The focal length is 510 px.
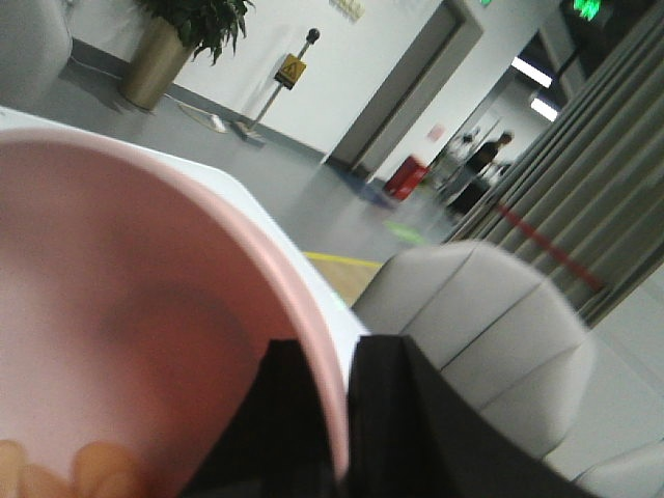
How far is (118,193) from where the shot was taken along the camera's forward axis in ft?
0.417

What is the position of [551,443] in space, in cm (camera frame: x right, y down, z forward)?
(39.4, 36.5, 91.2)

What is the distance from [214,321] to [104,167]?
5.3cm

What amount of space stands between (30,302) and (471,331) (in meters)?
1.077

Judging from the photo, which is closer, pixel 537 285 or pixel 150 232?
pixel 150 232

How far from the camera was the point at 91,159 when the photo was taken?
0.117 meters

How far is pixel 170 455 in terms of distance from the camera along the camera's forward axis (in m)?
0.151

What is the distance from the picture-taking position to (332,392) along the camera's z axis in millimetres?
91

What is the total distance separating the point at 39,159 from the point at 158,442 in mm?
87

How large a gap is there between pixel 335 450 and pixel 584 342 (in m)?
1.111

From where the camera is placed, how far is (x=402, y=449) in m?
0.083

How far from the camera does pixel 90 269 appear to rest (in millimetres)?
146

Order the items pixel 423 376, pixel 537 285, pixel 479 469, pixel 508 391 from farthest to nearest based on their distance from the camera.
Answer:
pixel 537 285 → pixel 508 391 → pixel 423 376 → pixel 479 469

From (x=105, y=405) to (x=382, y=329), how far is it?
3.310ft

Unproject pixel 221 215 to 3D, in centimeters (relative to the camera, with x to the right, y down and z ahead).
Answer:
(-2.1, -0.4, 10.2)

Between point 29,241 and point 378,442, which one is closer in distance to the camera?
point 378,442

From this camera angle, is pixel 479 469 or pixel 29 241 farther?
pixel 29 241

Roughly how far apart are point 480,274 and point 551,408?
306mm

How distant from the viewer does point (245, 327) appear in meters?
0.144

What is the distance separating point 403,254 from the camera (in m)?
1.116

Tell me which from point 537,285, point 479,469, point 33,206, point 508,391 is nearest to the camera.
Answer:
point 479,469

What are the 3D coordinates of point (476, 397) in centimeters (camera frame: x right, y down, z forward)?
(30.7, 33.4, 106.8)

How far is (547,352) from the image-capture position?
3.410 ft
